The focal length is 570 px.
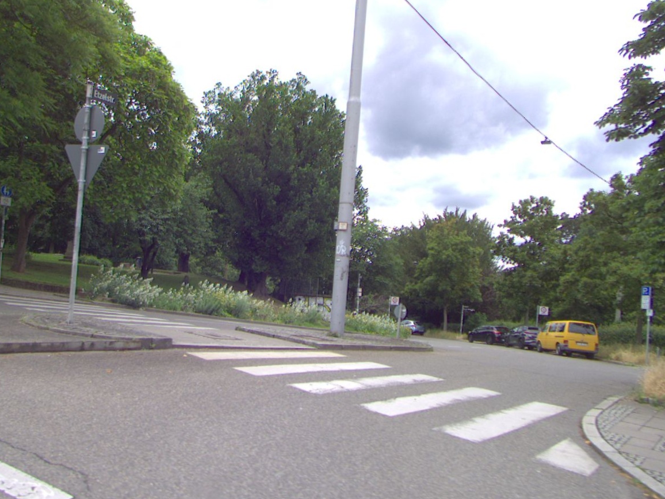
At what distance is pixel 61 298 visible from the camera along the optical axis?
1725 centimetres

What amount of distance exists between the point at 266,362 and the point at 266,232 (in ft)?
86.8

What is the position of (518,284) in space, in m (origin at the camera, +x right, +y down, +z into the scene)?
(13.97, 2.56, 45.56)

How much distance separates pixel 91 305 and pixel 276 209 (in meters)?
19.4

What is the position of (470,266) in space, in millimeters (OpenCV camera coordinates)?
(12696, 1570, 55196)

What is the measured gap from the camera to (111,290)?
1824cm

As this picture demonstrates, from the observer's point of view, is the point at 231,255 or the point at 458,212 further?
the point at 458,212

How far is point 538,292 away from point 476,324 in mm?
14072

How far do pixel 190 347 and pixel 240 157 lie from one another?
996 inches

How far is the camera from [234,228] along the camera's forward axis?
118 ft

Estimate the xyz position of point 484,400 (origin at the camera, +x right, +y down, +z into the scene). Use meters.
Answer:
(2.26, 2.19, 8.91)

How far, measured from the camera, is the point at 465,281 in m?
58.5

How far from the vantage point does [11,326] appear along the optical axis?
7.64m

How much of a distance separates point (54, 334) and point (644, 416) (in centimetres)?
852

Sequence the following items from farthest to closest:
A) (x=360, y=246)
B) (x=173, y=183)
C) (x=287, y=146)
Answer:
1. (x=360, y=246)
2. (x=287, y=146)
3. (x=173, y=183)

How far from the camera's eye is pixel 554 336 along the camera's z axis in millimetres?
33487

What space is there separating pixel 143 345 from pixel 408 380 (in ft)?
14.4

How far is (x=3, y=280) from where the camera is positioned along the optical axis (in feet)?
63.6

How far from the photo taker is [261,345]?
10.9 meters

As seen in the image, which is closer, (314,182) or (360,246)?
(314,182)

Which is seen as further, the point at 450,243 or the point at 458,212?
the point at 458,212

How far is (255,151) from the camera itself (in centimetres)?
3324

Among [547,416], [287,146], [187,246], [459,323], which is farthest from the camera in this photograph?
[459,323]
